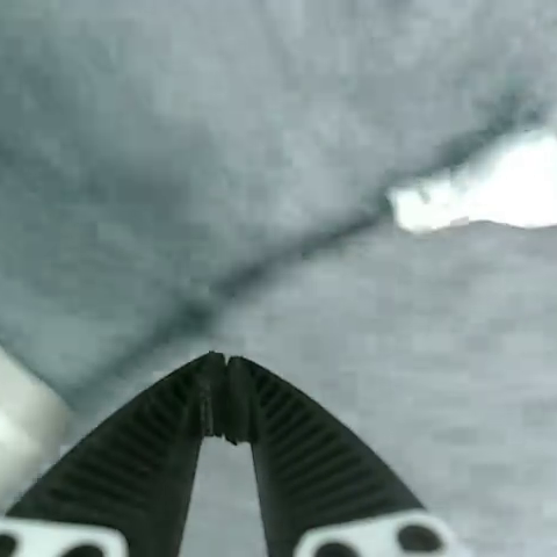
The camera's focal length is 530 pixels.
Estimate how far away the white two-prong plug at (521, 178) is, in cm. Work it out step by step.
True size: about 2.1 cm
Endpoints: (520, 130), (522, 226)
Size in the image = sqrt((522 - 520)^2 + (226 - 130)^2) = 96 px
Distance = focal length * true size / size in the image = 530 * 2.1 / 96 = 11.6 cm
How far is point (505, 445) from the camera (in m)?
0.145
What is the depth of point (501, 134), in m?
0.113
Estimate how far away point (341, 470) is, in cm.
9.2
